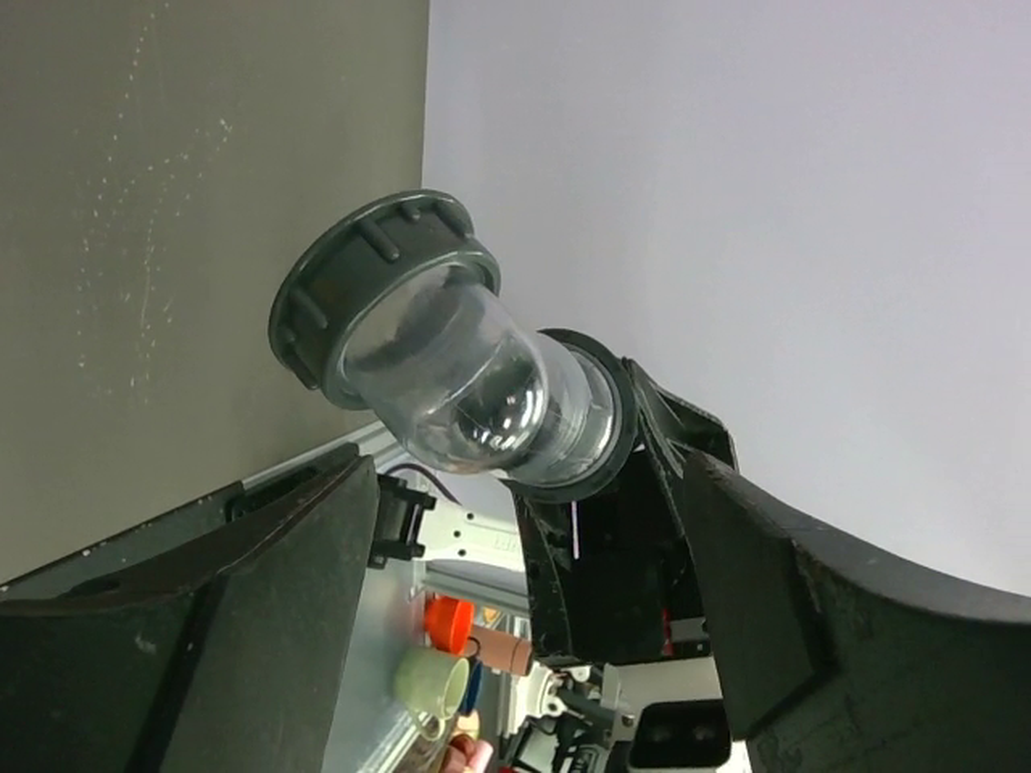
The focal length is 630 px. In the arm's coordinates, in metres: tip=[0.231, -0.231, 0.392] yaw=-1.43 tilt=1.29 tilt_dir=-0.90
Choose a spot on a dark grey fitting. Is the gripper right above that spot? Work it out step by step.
Dark grey fitting: at (392, 322)
Spot straight below the gripper: (437, 454)
Gap right in the picture ~ 0.013 m (as if seen from straight overhead; perspective puts the point's pixel left of the landing spot)
Gap up in the picture ~ 0.029 m
Picture right, in the arm's axes = (cos(yaw), sin(yaw)) = (cos(-1.43), sin(-1.43)) = (0.140, -0.990)
Picture up, in the arm's axes = (-sin(yaw), cos(yaw)) = (0.990, 0.140)
Move = gap right * picture right + gap up * picture up = 0.013 * (0.140, -0.990) + 0.029 * (0.990, 0.140) = (0.031, -0.009) m
Goal = tip + move = (0.231, -0.231) + (0.031, -0.009) = (0.262, -0.240) m
Length of the move = sqrt(0.031**2 + (-0.009)**2) = 0.032 m
Lined up (within 0.02 m)? 0.032 >= 0.02, so no
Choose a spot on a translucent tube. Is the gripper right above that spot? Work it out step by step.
Translucent tube: at (480, 395)
Spot straight below the gripper: (437, 454)
Gap right in the picture ~ 0.012 m
Gap up in the picture ~ 0.012 m
Picture right, in the arm's axes = (cos(yaw), sin(yaw)) = (cos(-1.43), sin(-1.43)) = (0.140, -0.990)
Picture up, in the arm's axes = (-sin(yaw), cos(yaw)) = (0.990, 0.140)
Move = gap right * picture right + gap up * picture up = 0.012 * (0.140, -0.990) + 0.012 * (0.990, 0.140) = (0.014, -0.010) m
Goal = tip + move = (0.231, -0.231) + (0.014, -0.010) = (0.245, -0.241) m
Length of the move = sqrt(0.014**2 + (-0.010)**2) = 0.017 m
Lined up (within 0.02 m)? 0.017 < 0.02, so yes
